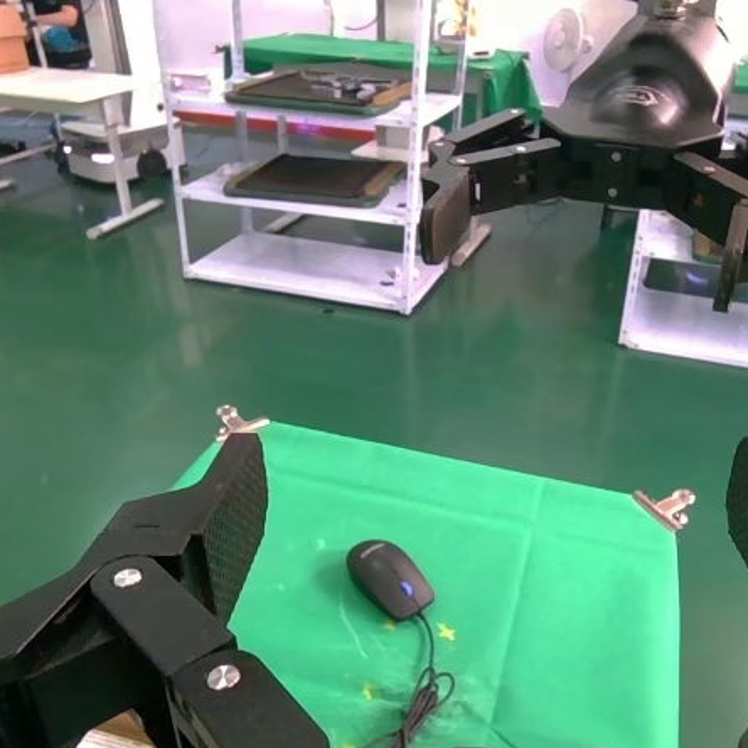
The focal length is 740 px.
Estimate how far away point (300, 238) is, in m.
3.221
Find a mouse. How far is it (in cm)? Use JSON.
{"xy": [390, 580], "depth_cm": 74.8}
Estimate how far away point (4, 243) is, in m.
3.017
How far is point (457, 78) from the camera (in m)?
2.930
